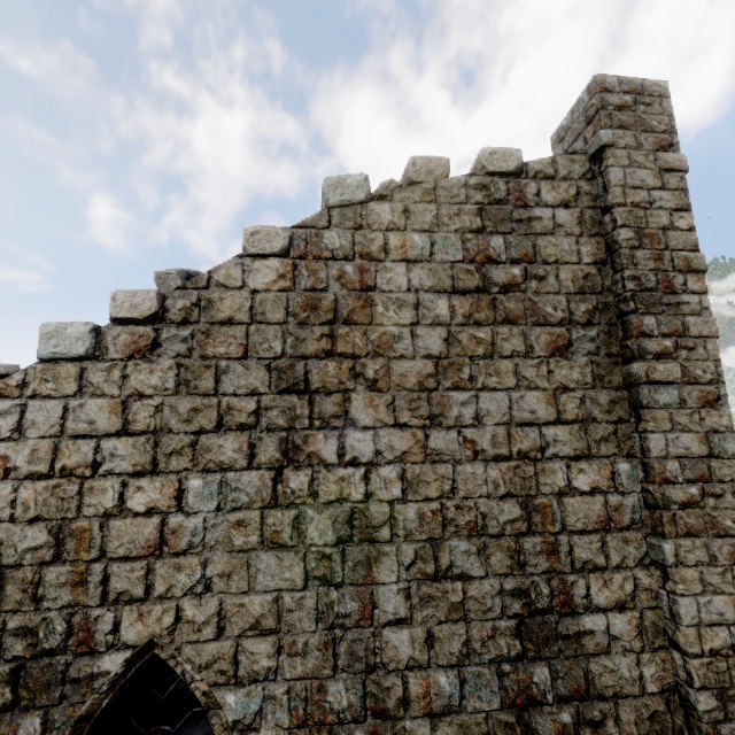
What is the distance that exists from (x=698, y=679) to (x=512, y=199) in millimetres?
6636

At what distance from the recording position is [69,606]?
13.6 feet

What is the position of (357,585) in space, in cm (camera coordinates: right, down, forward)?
(-12, 266, 449)

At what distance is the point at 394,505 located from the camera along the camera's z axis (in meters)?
4.72

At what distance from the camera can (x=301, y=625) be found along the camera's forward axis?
4.36 meters

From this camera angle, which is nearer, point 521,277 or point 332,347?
point 332,347

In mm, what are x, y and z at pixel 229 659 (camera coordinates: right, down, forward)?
(-1590, 3358, 4223)

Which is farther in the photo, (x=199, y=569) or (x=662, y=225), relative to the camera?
(x=662, y=225)

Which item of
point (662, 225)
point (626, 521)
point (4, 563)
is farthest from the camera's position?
point (662, 225)

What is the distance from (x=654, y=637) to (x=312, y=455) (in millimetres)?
4912

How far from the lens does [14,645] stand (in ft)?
13.1

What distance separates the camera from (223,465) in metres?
4.59

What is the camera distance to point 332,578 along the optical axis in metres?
4.48

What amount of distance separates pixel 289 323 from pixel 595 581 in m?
5.24

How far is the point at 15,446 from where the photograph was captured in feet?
14.3

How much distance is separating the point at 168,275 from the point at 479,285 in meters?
4.36

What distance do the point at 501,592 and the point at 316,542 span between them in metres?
2.41

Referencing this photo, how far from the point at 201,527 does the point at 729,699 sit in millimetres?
6577

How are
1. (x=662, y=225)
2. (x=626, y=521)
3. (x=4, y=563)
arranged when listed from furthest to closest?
(x=662, y=225)
(x=626, y=521)
(x=4, y=563)

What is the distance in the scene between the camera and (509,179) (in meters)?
5.72

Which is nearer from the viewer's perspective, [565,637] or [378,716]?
[378,716]

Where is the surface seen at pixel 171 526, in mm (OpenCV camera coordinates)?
(-2346, 1905, 4402)

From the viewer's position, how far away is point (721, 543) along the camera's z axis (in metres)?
4.71
